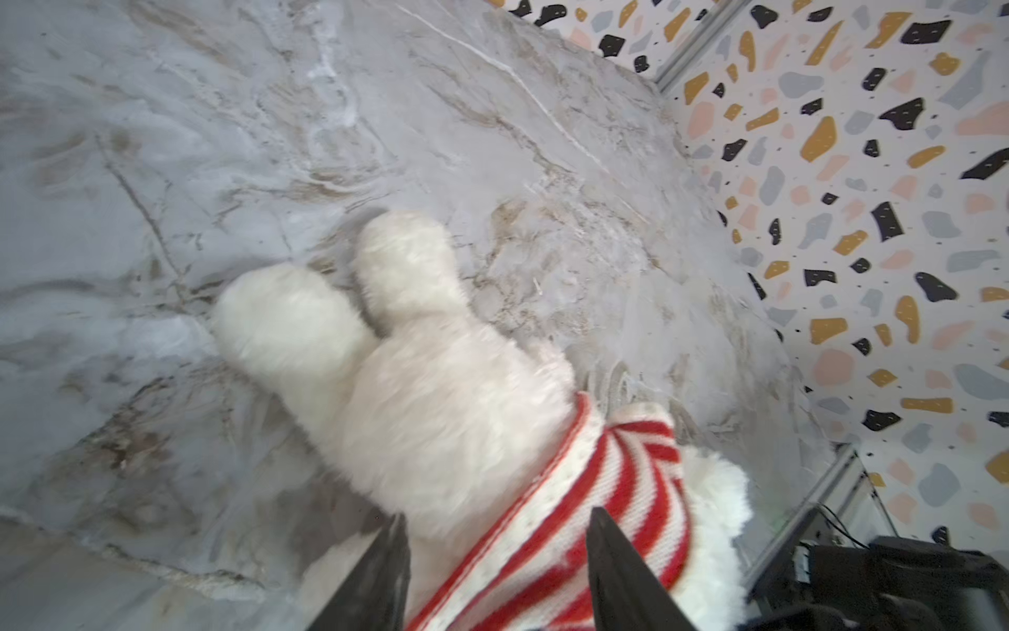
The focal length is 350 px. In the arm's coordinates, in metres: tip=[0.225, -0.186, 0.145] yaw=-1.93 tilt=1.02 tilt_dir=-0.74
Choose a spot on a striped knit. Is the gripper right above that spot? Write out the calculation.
Striped knit: at (516, 583)
Spot straight below the gripper: (367, 526)
Error right in the image ≈ 0.040 m
Error up in the image ≈ -0.019 m
Image right, in the arm's axes = (cos(yaw), sin(yaw)) = (cos(-1.93), sin(-1.93)) = (-0.352, -0.936)
Image up, in the arm's axes = (-sin(yaw), cos(yaw)) = (0.936, -0.352)
Move = error right · image right + error up · image up = 0.040 · (-0.352, -0.936) + (-0.019) · (0.936, -0.352) = (-0.032, -0.031) m
Target = tip + move = (0.225, -0.186) + (-0.032, -0.031) = (0.193, -0.217) m
Length of the move = √((-0.032)² + (-0.031)²) = 0.045 m
Lined up (within 0.02 m)? 0.045 ≥ 0.02, so no
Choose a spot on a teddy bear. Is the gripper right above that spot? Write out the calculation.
Teddy bear: at (453, 421)
Spot straight below the gripper: (367, 526)
Error right in the image ≈ 0.011 m
Error up in the image ≈ 0.039 m
Image right, in the arm's axes = (cos(yaw), sin(yaw)) = (cos(-1.93), sin(-1.93)) = (-0.352, -0.936)
Image up, in the arm's axes = (-sin(yaw), cos(yaw)) = (0.936, -0.352)
Move = error right · image right + error up · image up = 0.011 · (-0.352, -0.936) + 0.039 · (0.936, -0.352) = (0.033, -0.024) m
Target = tip + move = (0.225, -0.186) + (0.033, -0.024) = (0.258, -0.210) m
Length of the move = √(0.033² + (-0.024)²) = 0.041 m
Lined up (within 0.02 m)? 0.041 ≥ 0.02, so no
